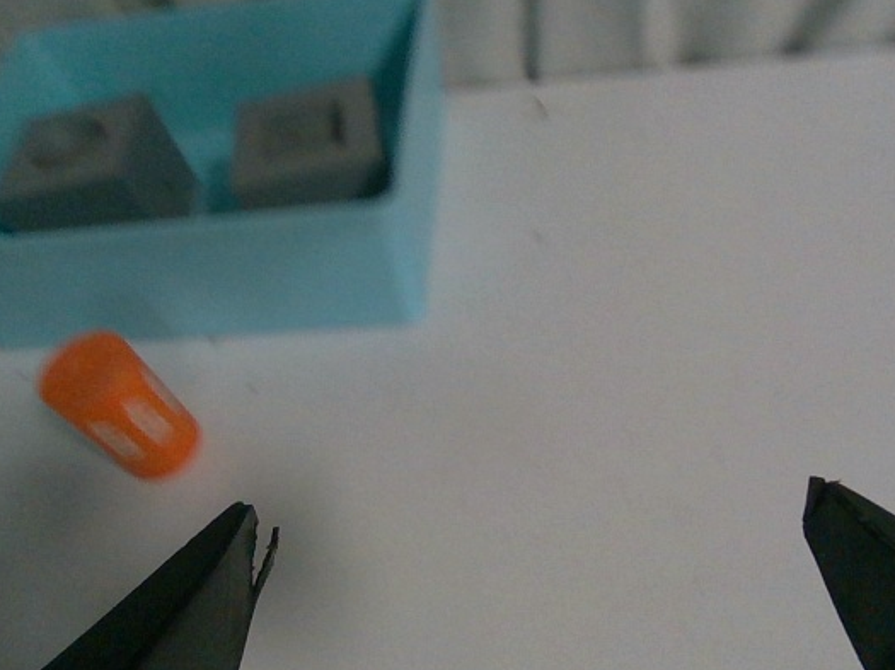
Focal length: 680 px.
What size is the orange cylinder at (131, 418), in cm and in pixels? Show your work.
Physical size ≈ 8.9 cm
Edge pixels: (61, 348), (179, 466)
Size in the image = sqrt((179 - 61)^2 + (466 - 348)^2) = 167 px
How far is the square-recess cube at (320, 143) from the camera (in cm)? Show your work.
Physical size ≈ 8.7 cm
Edge pixels: (234, 157), (378, 134)
Size in the image = sqrt((378 - 234)^2 + (157 - 134)^2) = 146 px
Distance = focal length * physical size / size in the image = 680 * 8.7 / 146 = 40.5 cm
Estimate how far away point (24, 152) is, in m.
0.444
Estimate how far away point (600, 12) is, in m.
0.496
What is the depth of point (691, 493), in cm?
33.3
